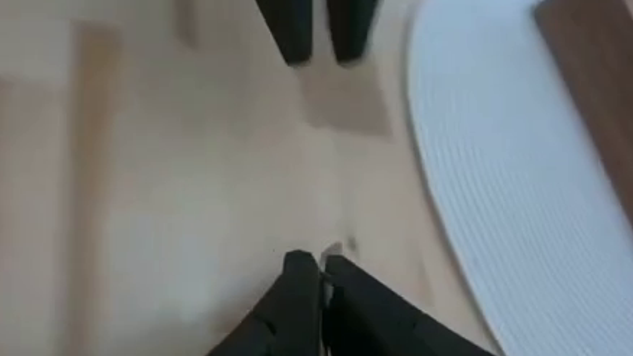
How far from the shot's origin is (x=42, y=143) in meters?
0.127

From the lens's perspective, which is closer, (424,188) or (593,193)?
(424,188)

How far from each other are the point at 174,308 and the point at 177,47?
0.307ft

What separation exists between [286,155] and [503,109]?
15.0 cm

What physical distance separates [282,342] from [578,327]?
7.76 inches

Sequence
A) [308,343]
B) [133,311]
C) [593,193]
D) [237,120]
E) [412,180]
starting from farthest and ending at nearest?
[593,193], [412,180], [237,120], [133,311], [308,343]

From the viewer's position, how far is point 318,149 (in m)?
0.183

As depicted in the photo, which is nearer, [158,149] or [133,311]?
[133,311]

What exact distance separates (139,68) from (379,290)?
4.50 inches

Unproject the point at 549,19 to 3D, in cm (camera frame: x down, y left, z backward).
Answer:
(-10.6, -15.6, -33.3)

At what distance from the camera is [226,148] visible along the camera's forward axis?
0.160 metres

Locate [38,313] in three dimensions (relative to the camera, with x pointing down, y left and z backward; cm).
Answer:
(3.3, 6.8, -10.8)

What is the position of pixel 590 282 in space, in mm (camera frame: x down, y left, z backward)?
(51, -131, -237)

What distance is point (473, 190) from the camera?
222 mm

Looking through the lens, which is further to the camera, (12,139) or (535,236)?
(535,236)

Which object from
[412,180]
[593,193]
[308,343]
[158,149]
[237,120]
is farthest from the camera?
[593,193]

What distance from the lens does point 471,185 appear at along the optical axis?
22.3 centimetres

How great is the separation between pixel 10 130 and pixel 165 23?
0.069 metres

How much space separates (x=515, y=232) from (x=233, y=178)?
13.8 cm

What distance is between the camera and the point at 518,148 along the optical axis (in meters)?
0.258

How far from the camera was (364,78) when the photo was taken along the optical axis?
0.713ft

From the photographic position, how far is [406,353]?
6.4 cm

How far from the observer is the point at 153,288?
0.414 feet
